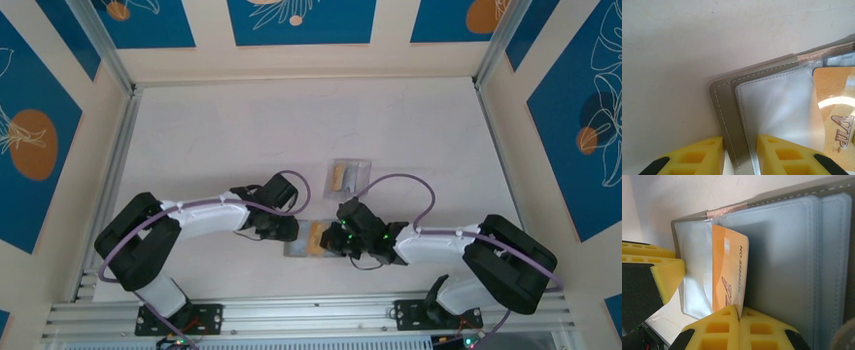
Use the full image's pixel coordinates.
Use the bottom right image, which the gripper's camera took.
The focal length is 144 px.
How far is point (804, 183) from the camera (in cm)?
6.5
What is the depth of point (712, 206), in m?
0.108
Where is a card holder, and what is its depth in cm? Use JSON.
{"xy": [785, 247], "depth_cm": 7.5}
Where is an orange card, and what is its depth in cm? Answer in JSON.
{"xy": [729, 266], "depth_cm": 8.6}
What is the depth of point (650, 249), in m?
0.143
